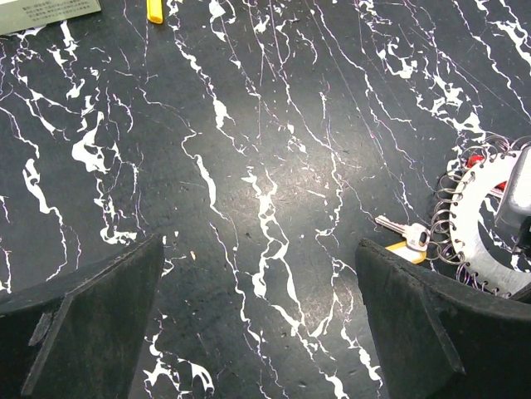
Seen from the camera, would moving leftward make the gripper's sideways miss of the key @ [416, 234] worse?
yes
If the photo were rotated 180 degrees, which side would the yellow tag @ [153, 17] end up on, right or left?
right
